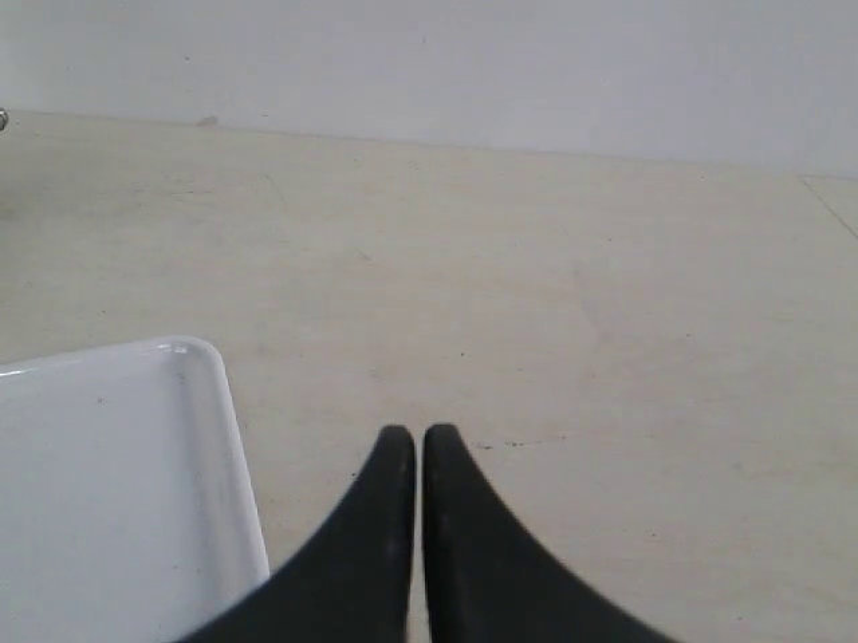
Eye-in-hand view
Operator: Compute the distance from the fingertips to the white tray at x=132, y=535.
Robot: About 0.23 metres.
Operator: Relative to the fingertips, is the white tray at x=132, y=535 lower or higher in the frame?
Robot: Lower.
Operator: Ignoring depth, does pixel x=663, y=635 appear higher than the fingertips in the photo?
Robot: No.
